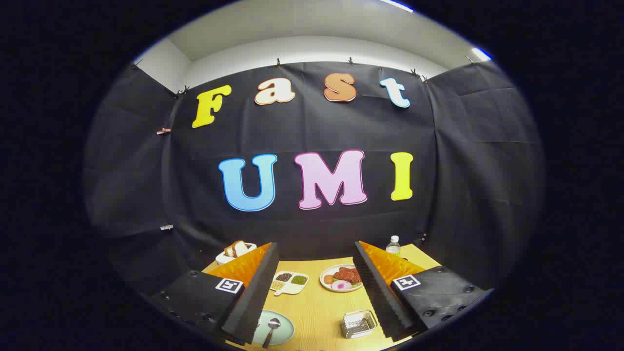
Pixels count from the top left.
Find the distance between the white cap at x=395, y=239 and the camera.
Answer:
52.7 cm.
Find the distance between point x=357, y=157 and the camera.
Answer:
80.0 cm.
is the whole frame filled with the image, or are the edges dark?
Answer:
the edges are black, with the scene showing inside a rounded fisheye view.
How much further from the lens than point x=396, y=236 is point x=219, y=87?
Answer:
18.4 cm.
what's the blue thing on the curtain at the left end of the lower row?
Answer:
it's a big blue letter u.
Which of point x=273, y=77 and point x=358, y=282 is the camera farther from?
Answer:
Point x=273, y=77.
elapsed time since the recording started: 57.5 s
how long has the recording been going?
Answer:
it's been going for 57.5 seconds.
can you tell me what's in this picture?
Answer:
a fisheye view of a gripper over a wooden table with plates and food on it, in front of a black curtain decorated with big colorful letters.
